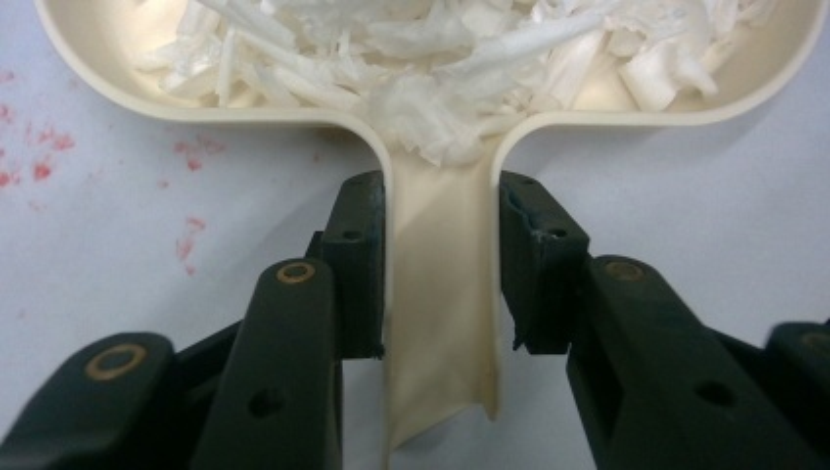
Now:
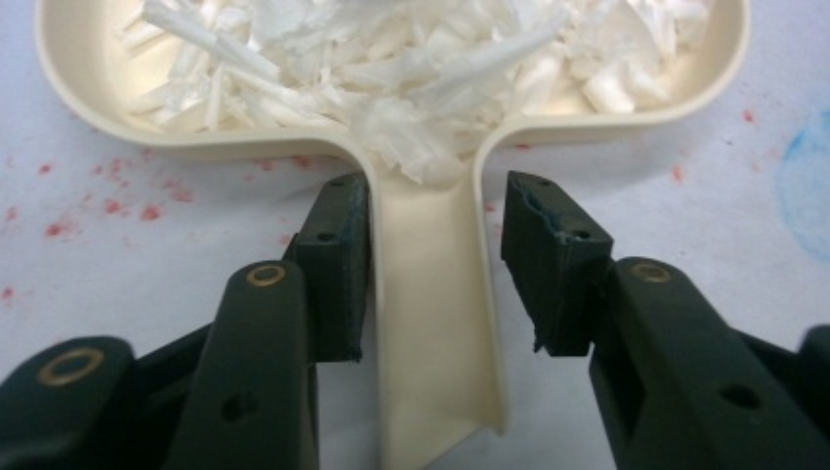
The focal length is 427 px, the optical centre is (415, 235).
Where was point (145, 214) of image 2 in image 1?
[38, 174]
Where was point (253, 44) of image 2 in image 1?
moved
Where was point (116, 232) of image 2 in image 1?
[20, 201]
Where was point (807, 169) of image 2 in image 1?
out of view
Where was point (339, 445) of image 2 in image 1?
hidden
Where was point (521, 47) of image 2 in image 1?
moved
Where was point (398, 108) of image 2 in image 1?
moved
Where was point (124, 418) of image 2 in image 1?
on the gripper
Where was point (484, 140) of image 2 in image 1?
moved
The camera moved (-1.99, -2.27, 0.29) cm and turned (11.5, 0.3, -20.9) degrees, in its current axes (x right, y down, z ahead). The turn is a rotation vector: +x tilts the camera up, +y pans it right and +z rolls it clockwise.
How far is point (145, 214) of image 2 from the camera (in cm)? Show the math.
Same point in image 1: (38, 174)
Lens distortion: small
Corrected for the turn = (38, 174) rotated by (-11.5, -0.3, 20.9) degrees = (79, 132)
Disparity in y = 132 − 214 = -82 px
Pixels from centre = 132 − 235 = -103 px
Depth = (focal length × move down − pixels from centre × move ahead) ÷ disparity = (427 × (-2.27) − (-103) × 0.29) ÷ (-82) = (-969.29 − (-29.87)) ÷ (-82) = -939.42 ÷ (-82) = 11.5 cm
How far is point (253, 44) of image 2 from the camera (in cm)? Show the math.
Same point in image 1: it moved, so can't triangulate
Depth ≈ 9.8 cm
